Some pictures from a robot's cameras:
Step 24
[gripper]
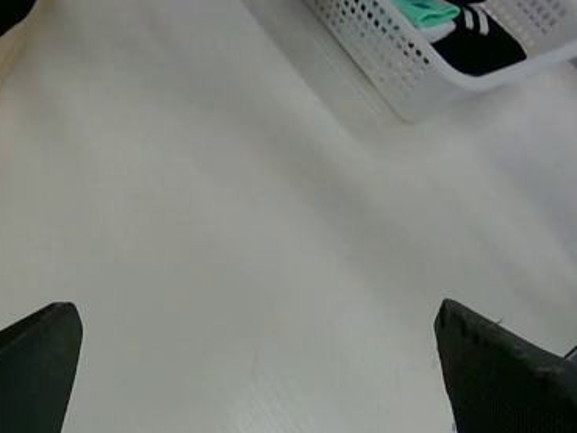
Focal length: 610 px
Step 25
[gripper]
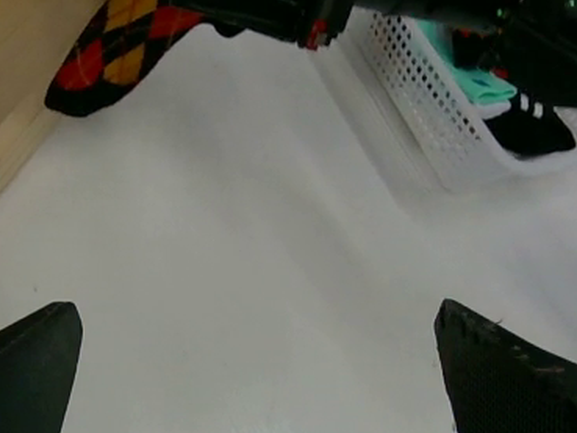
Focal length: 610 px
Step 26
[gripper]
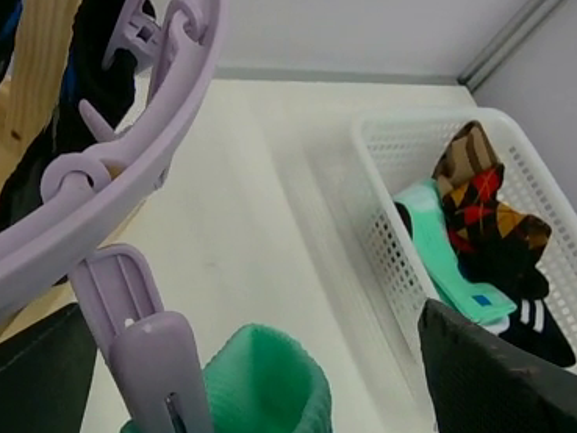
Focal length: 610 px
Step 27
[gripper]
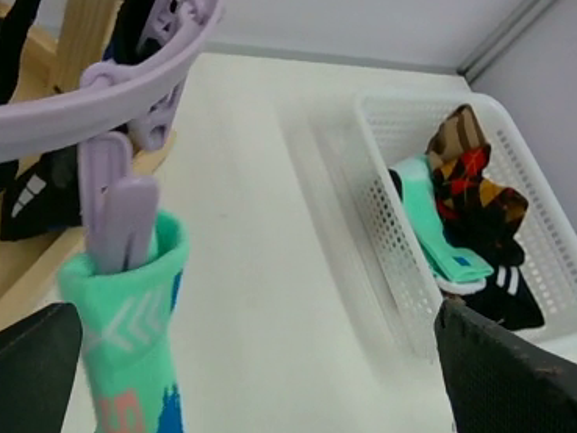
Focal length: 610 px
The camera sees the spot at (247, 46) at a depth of 85.4 centimetres.
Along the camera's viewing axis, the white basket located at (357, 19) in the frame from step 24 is 60.8 centimetres out.
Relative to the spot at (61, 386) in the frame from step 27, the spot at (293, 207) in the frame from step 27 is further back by 60.1 centimetres.
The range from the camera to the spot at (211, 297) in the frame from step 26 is 58.1 centimetres.
